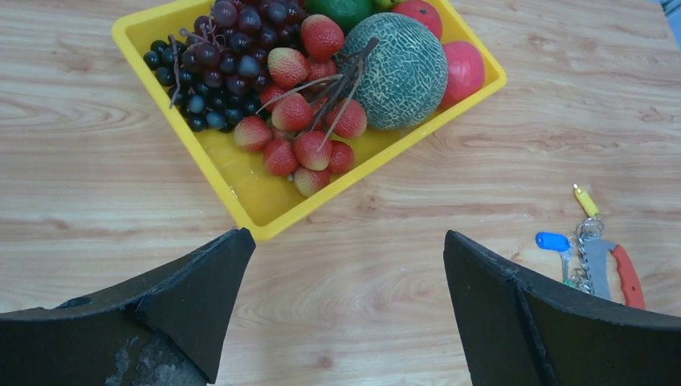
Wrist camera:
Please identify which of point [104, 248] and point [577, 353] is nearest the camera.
point [577, 353]
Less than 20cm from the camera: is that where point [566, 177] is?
no
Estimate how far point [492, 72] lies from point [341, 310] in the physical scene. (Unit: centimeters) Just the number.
34.1
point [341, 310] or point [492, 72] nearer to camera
point [341, 310]
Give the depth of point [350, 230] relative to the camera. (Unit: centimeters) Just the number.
38.1
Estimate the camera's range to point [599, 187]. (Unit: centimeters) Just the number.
50.6
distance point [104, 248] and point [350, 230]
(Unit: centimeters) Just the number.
23.4
